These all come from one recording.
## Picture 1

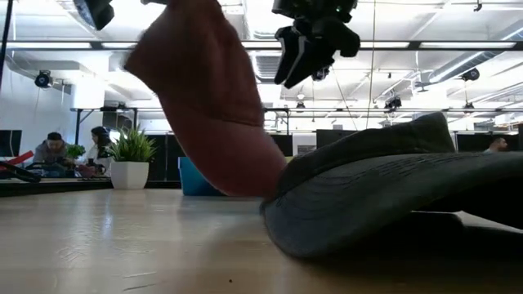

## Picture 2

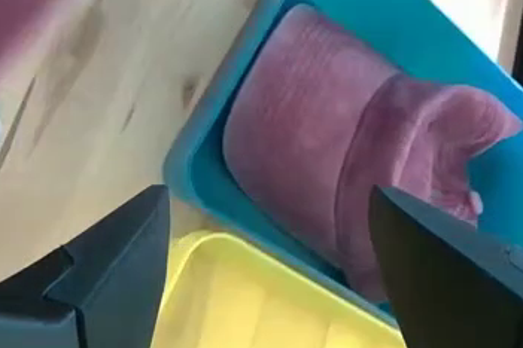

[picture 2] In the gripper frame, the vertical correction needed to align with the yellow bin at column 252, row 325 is 16.5 cm down.
